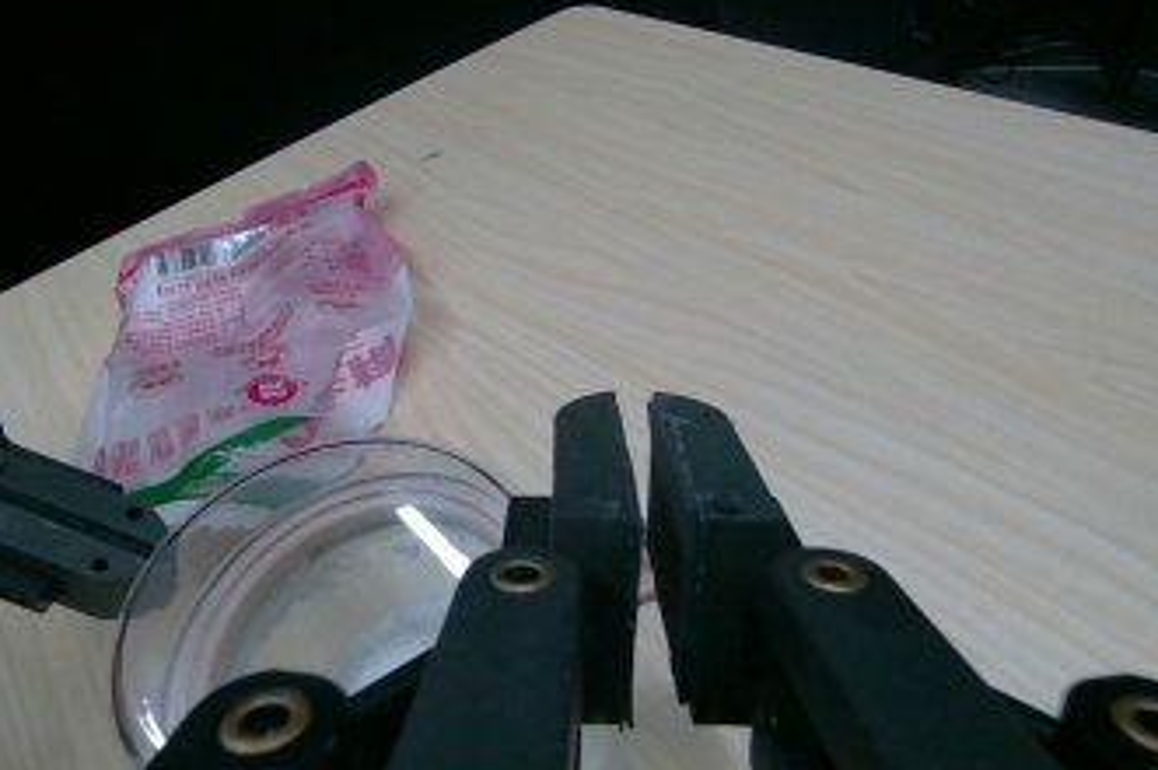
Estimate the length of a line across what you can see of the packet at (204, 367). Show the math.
Real span ≈ 13.8 cm
Edge pixels: (86, 414), (408, 286)
Apparent span = √((408 - 86)² + (414 - 286)²) = 347 px
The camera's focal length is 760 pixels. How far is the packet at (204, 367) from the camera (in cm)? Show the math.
Depth = focal length × real span / apparent span = 760 × 13.8 / 347 = 30.2 cm
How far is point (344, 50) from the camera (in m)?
0.720
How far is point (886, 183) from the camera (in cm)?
37.1
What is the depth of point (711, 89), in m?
0.471
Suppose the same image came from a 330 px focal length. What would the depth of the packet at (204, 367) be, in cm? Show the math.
Depth = focal length × real span / apparent span = 330 × 13.8 / 347 = 13.1 cm
